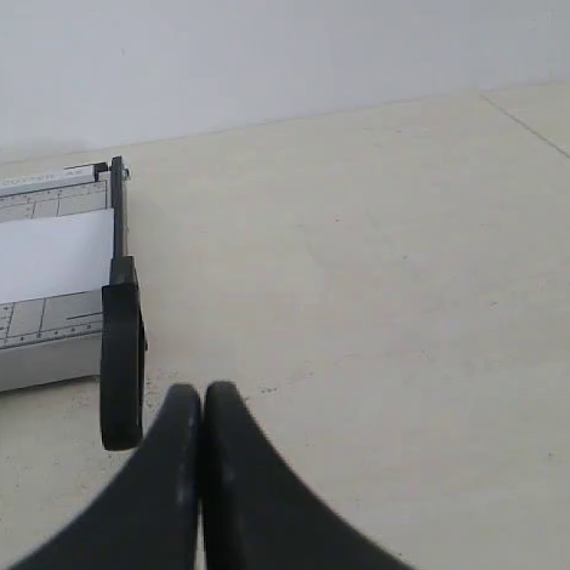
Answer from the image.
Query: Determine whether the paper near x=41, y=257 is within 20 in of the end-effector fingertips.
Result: Yes.
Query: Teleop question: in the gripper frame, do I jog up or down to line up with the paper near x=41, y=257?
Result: Down.
